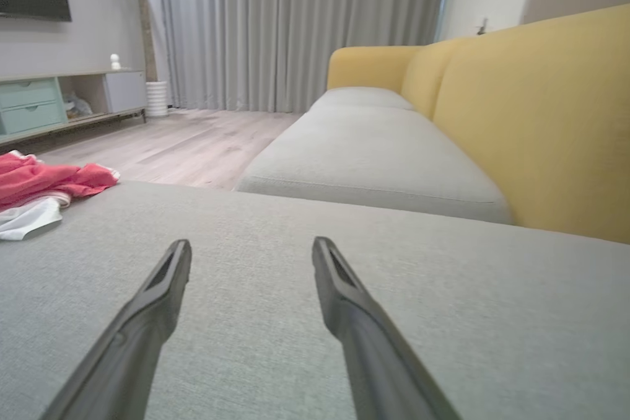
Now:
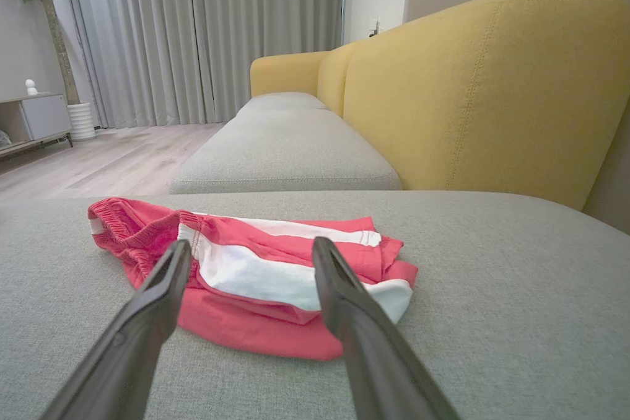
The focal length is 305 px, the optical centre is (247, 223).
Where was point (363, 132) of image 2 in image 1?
[459, 142]
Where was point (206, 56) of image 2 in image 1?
[285, 42]
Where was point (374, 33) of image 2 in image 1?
[482, 30]
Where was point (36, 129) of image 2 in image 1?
[115, 103]
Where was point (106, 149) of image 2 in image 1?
[176, 128]
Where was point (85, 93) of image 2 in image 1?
[162, 72]
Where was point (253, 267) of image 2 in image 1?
hidden
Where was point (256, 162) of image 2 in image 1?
[339, 166]
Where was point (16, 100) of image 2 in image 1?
[101, 73]
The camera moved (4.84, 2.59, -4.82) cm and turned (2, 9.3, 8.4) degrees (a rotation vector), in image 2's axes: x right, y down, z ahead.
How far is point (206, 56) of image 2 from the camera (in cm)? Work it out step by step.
In image 1: (285, 42)
Lens distortion: small
With the camera's turn undone = (285, 42) rotated by (-2, -9.3, -8.4) degrees = (210, 56)
Disparity in x = 210 - 206 = 4 px, too small to triangulate
Depth ≈ 346.6 cm
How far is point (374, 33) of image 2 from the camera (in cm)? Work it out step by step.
In image 1: (482, 30)
Lens distortion: too large to triangulate
Depth ≈ 206.3 cm
